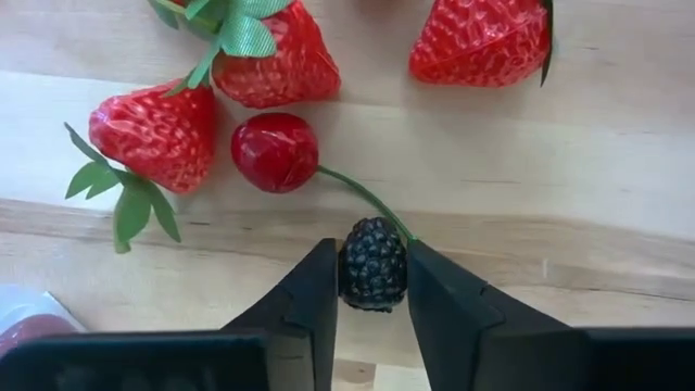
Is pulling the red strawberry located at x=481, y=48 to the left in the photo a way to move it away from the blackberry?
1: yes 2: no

2

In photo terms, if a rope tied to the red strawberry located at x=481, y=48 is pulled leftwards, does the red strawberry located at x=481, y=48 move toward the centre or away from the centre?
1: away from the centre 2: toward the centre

2

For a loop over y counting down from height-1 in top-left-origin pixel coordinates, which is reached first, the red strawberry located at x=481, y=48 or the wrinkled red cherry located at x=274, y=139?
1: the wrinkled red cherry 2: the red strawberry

1

